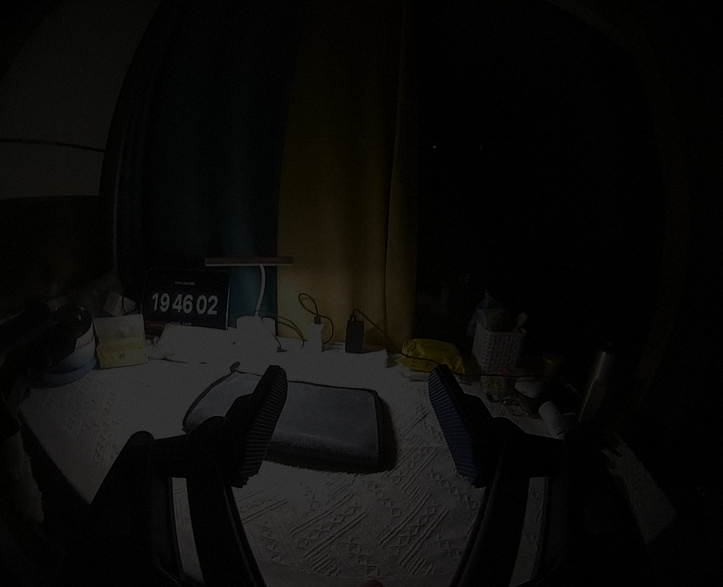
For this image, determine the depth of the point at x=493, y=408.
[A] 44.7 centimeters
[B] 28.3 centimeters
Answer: [A]
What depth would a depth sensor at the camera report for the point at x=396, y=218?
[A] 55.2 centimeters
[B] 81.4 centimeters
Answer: [A]
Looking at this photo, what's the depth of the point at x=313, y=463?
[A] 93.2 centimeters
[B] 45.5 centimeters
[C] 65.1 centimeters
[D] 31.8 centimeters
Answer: [D]
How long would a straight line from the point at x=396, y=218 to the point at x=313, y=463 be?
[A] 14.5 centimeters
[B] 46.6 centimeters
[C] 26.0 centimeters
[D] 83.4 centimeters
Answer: [B]
